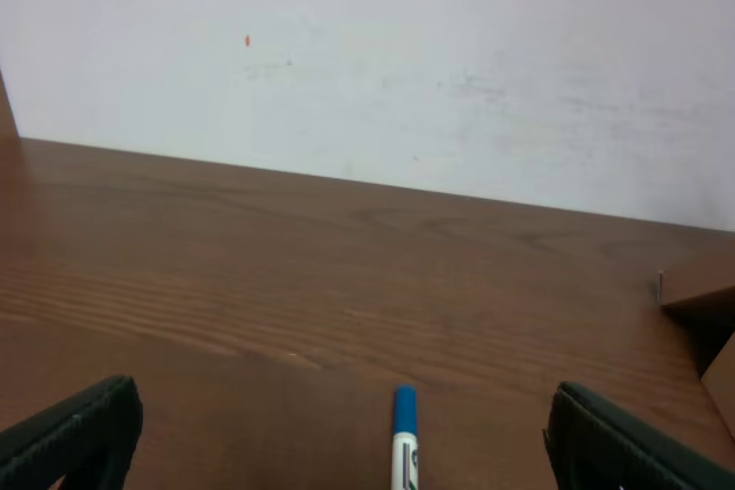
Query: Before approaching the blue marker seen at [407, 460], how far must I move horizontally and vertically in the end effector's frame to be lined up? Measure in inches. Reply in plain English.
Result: The in-plane displacement from the gripper axis to the blue marker seen at [407, 460] amounts to 1.5 inches to the right and 5.7 inches down.
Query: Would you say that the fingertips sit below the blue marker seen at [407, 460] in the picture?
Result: No.
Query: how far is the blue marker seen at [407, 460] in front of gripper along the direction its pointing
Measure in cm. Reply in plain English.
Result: Measured along the approach axis, the fingertips are short of the blue marker seen at [407, 460] by 9.9 centimetres.
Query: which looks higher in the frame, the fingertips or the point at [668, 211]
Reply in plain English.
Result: The point at [668, 211] is higher in the frame.
